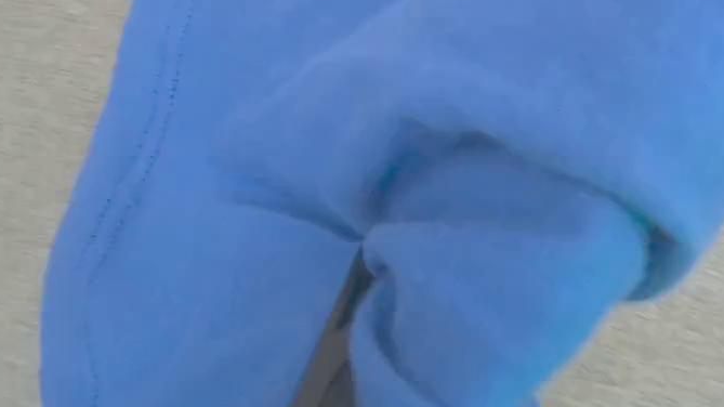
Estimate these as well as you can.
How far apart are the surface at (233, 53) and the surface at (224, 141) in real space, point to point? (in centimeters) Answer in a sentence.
I'd say 3.2 cm.
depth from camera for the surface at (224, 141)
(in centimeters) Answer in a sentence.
I'd estimate 18.2 cm.
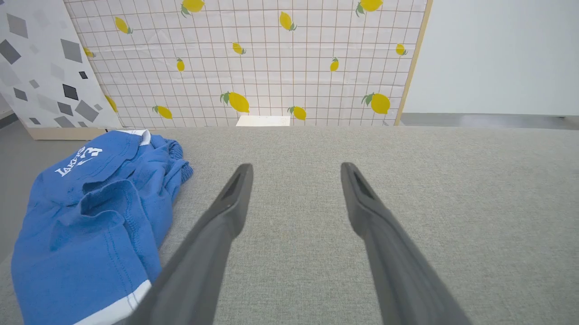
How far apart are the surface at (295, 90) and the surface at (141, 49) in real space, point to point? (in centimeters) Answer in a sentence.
I'd say 60.8 cm.
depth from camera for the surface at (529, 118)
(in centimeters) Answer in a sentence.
I'd estimate 108.2 cm.
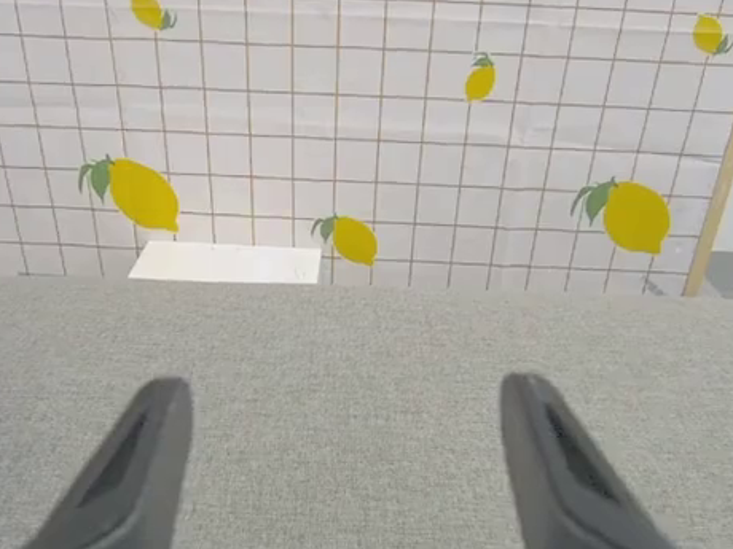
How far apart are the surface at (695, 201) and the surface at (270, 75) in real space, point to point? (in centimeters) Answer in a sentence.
I'd say 51.4 cm.
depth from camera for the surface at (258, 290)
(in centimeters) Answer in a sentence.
I'd estimate 43.8 cm.
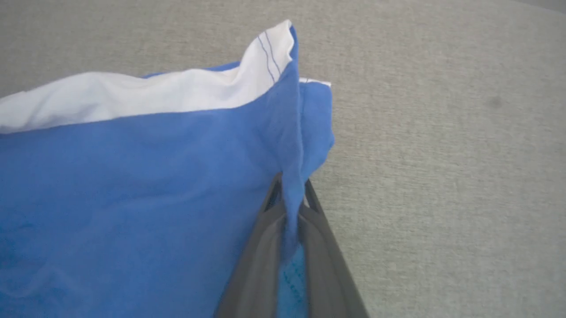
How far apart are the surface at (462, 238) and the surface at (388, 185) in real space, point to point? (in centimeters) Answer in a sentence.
I'd say 6.3 cm.
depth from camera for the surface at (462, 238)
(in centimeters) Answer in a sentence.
I'd estimate 14.7 cm.
